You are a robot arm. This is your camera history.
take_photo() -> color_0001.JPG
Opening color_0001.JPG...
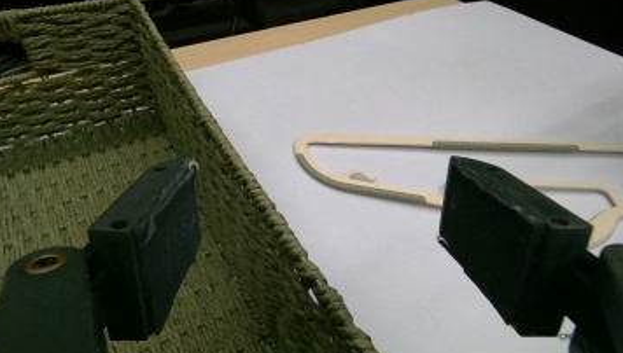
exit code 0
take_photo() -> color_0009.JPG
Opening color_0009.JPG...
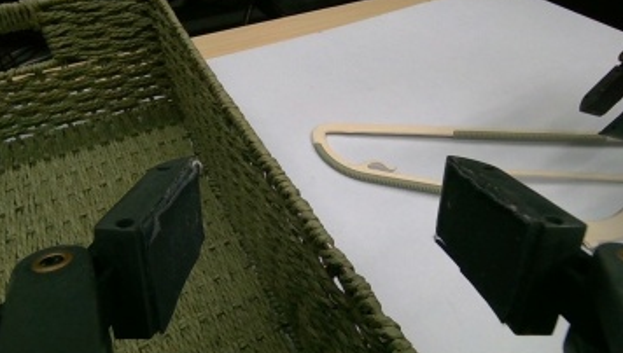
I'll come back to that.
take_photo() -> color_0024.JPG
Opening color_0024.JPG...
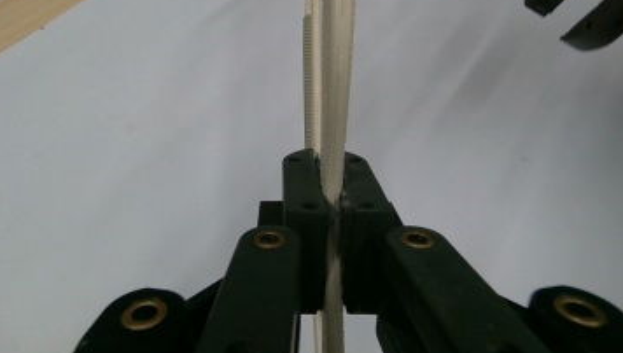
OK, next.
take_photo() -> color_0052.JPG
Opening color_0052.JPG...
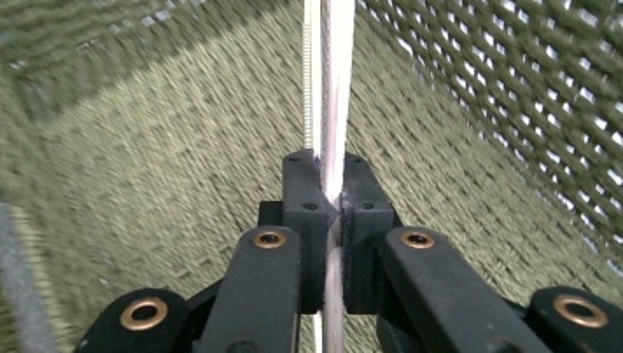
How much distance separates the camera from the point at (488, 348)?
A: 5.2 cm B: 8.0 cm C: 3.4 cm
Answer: A: 5.2 cm
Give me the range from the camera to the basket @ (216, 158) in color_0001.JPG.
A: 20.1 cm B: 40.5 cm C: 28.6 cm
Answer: A: 20.1 cm
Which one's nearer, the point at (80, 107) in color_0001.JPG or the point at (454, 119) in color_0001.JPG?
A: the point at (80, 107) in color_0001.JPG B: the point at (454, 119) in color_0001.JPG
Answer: A: the point at (80, 107) in color_0001.JPG
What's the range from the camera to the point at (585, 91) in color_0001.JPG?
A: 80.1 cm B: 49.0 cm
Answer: B: 49.0 cm
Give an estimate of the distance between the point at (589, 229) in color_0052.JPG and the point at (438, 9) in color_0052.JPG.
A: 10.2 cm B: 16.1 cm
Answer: B: 16.1 cm
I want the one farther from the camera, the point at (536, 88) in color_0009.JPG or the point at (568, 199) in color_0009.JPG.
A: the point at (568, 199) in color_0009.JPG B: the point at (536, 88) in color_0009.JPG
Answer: B: the point at (536, 88) in color_0009.JPG
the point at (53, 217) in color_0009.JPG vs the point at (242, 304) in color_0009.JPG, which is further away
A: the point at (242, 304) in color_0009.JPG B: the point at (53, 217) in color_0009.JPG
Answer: B: the point at (53, 217) in color_0009.JPG
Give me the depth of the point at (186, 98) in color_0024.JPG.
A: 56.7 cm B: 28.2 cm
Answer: B: 28.2 cm
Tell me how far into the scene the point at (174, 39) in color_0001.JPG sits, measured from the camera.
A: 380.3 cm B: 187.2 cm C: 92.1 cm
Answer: B: 187.2 cm
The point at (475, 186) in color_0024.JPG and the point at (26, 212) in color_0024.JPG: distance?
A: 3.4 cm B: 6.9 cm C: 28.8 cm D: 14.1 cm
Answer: C: 28.8 cm
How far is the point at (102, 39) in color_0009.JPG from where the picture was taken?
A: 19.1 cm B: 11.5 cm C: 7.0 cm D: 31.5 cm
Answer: D: 31.5 cm
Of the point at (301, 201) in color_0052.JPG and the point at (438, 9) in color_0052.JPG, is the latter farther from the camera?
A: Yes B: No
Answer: A: Yes
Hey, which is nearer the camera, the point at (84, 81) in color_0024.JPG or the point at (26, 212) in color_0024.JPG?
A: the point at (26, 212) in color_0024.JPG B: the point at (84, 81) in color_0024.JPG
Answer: A: the point at (26, 212) in color_0024.JPG
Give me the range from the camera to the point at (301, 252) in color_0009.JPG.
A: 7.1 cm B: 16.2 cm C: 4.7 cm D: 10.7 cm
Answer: B: 16.2 cm
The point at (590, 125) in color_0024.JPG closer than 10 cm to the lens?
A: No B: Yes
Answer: A: No
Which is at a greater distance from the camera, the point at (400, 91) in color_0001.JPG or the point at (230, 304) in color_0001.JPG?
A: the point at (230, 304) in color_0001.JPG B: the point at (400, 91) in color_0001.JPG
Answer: B: the point at (400, 91) in color_0001.JPG
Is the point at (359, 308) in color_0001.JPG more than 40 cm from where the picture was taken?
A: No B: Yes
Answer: A: No
